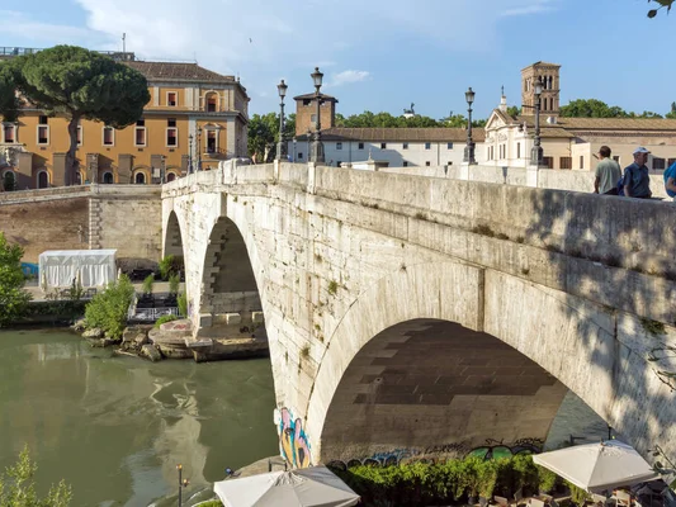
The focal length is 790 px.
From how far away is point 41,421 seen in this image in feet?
65.0

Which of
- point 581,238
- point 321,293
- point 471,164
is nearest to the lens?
point 581,238

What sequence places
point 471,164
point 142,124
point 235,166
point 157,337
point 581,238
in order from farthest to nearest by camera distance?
1. point 142,124
2. point 157,337
3. point 235,166
4. point 471,164
5. point 581,238

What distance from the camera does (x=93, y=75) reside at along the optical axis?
46.0m

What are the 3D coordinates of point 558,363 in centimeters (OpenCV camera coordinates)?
(145, 72, 518)

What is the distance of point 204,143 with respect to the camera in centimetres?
5441

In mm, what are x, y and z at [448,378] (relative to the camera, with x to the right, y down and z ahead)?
(1562, 1768, 11139)

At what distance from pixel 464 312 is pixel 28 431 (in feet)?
50.5

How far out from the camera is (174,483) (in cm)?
1595

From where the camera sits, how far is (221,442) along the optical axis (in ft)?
61.1

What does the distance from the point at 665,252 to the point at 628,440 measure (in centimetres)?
106

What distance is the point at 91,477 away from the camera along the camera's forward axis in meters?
16.2

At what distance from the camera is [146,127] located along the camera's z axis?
5367cm

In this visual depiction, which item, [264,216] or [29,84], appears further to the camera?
[29,84]

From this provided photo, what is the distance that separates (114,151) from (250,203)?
39463mm

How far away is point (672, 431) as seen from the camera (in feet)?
13.0

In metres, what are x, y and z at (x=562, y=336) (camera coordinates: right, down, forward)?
(1.47, 0.54, 5.14)

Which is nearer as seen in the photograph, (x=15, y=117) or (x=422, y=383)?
(x=422, y=383)

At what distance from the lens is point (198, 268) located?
26629 millimetres

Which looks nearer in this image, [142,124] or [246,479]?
[246,479]

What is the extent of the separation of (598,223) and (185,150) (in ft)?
168

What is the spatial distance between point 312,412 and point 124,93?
39292 millimetres

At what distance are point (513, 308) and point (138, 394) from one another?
60.6 feet
